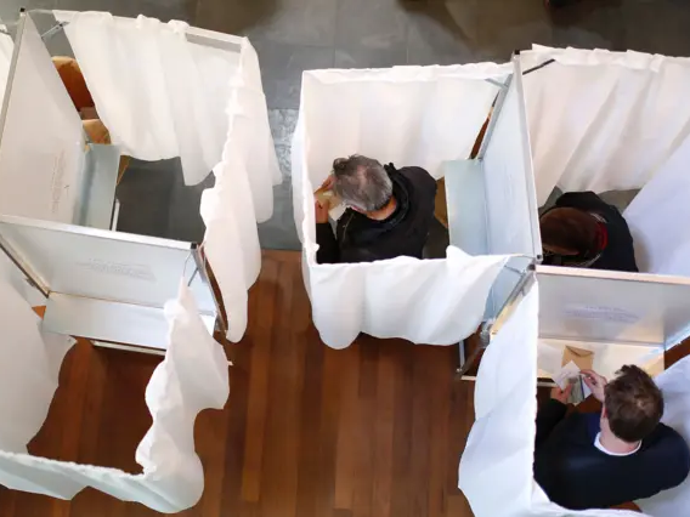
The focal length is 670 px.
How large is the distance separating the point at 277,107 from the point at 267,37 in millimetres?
364

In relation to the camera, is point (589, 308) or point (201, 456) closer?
point (589, 308)

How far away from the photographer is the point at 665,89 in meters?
2.04

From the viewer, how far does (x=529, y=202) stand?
1.76 m

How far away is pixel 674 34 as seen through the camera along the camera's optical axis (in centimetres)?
307

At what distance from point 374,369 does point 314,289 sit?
77 cm

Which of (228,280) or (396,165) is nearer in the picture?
(228,280)

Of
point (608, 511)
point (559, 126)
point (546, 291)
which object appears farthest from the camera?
point (559, 126)

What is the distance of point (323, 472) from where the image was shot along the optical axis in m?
2.37

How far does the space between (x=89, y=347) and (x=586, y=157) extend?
1924mm

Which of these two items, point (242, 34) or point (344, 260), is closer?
point (344, 260)

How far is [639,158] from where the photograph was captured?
91.6 inches

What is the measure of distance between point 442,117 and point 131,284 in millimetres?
1083

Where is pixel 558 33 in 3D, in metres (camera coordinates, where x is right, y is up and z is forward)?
(0.98, 1.03, 3.05)

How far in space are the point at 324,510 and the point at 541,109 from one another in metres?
1.53

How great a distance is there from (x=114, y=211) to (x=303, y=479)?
4.01 feet

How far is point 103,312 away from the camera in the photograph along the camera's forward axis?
2147mm

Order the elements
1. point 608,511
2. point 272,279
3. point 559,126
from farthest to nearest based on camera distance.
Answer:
point 272,279
point 559,126
point 608,511

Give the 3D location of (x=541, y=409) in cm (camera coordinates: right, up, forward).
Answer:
(60, -46, 204)

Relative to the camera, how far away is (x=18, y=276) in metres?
1.96

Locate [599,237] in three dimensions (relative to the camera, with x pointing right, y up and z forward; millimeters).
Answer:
(763, 64, 1994)

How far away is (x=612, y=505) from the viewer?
79.2 inches

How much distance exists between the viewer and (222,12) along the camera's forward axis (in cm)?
304
